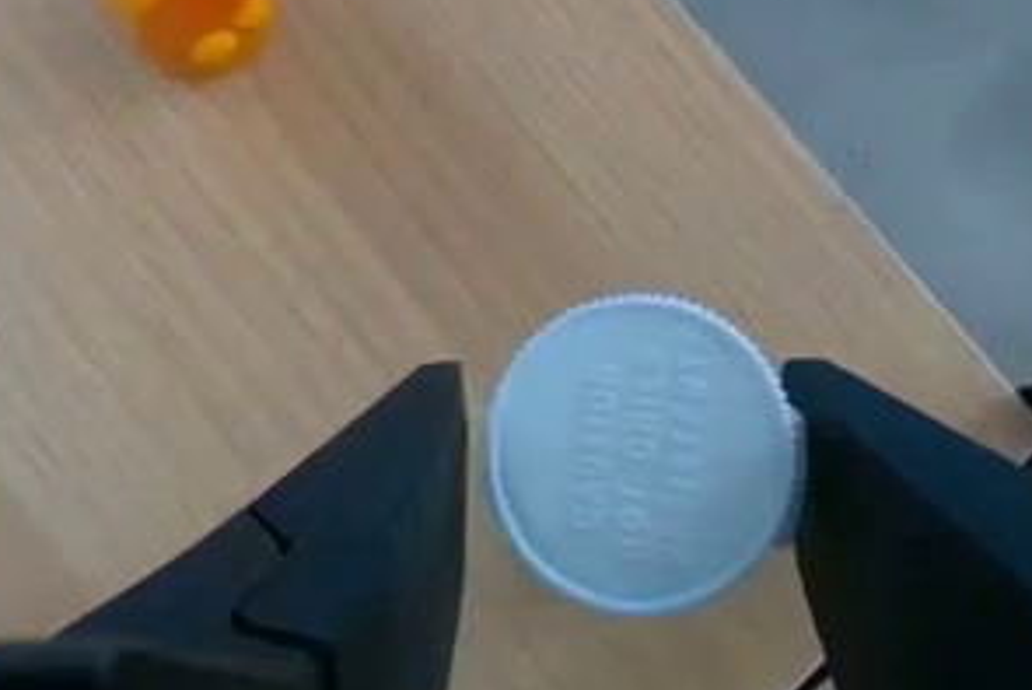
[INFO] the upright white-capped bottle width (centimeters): 3
